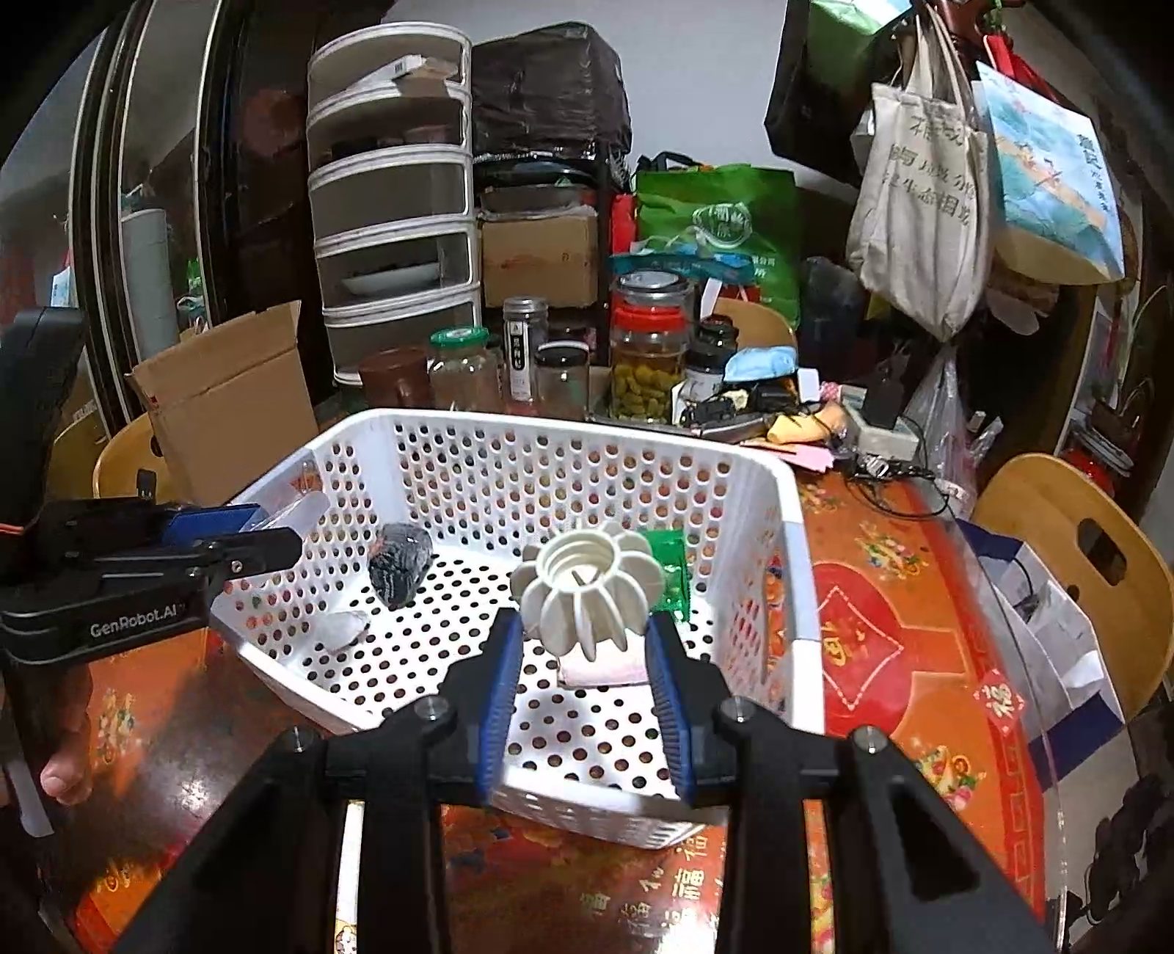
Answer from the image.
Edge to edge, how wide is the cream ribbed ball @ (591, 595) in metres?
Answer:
0.041 m
